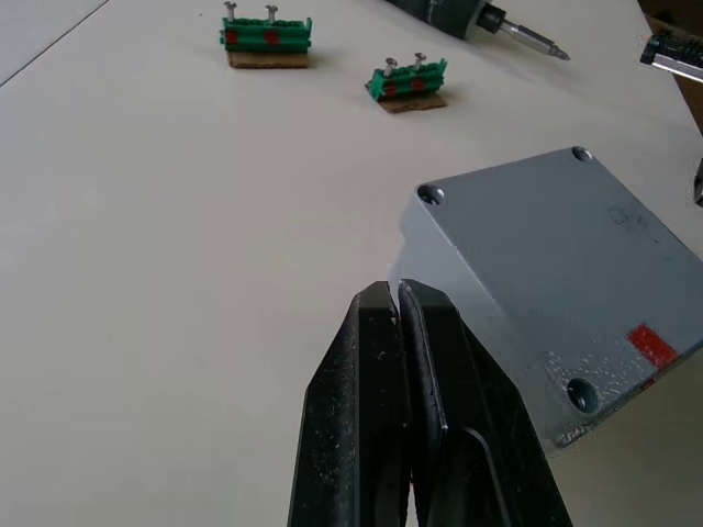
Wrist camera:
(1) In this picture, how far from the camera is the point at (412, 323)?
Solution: 7.7cm.
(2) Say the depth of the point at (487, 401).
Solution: 6.2cm.
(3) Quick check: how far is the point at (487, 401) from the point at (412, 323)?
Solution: 1.9cm.
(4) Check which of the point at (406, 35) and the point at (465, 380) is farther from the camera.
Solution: The point at (406, 35).
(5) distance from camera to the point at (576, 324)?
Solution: 10.2cm.
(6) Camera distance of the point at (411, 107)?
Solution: 23.6cm.
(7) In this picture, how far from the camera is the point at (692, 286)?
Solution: 11.6cm.
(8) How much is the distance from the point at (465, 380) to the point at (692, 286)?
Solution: 9.3cm.
